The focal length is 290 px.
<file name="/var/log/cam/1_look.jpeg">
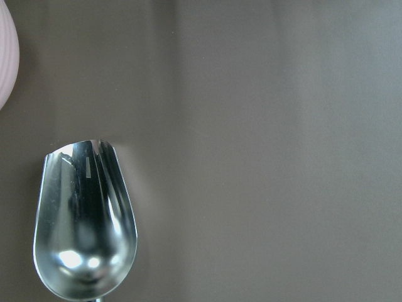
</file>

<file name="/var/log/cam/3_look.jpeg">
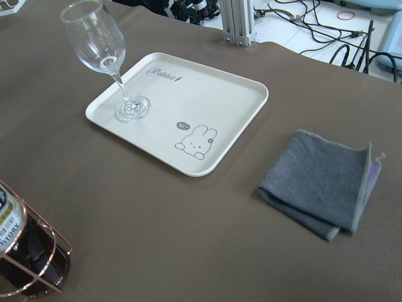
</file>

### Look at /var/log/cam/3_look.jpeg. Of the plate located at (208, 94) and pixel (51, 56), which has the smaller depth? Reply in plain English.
Checking the plate located at (208, 94) against pixel (51, 56), the one with less depth is the plate located at (208, 94).

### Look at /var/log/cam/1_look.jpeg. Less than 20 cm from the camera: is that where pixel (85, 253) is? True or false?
False

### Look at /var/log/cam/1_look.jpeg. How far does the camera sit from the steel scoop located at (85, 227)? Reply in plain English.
Measured from the camera, the steel scoop located at (85, 227) is 27.4 cm away.

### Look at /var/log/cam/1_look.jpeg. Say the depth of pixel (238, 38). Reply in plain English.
The scene depth at pixel (238, 38) is 29.5 cm.

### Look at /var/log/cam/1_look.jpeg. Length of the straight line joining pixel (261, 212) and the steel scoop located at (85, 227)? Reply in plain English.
Going straight from pixel (261, 212) to the steel scoop located at (85, 227) covers 17.2 cm.

